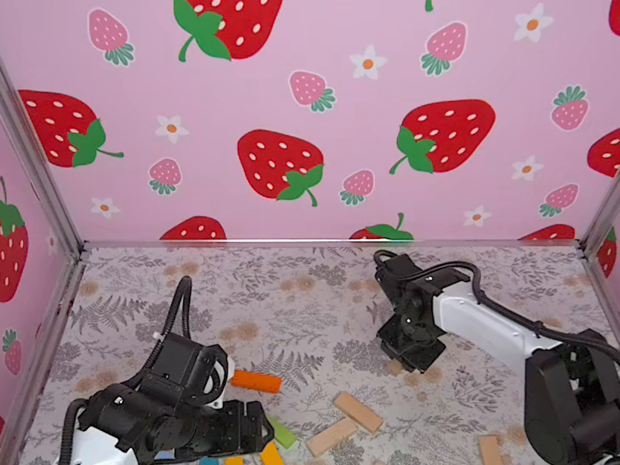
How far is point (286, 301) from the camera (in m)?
1.130
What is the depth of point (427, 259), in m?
1.208
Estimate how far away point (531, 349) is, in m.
0.582
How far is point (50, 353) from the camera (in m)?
1.076
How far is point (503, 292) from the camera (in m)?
1.154
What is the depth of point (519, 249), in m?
1.231
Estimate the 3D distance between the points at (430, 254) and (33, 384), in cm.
87.1
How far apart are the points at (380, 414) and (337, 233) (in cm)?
46.3
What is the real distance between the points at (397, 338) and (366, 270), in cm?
33.2
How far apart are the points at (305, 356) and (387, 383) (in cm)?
16.3
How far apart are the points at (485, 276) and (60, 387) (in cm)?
88.6
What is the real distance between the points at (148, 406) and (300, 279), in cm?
66.2
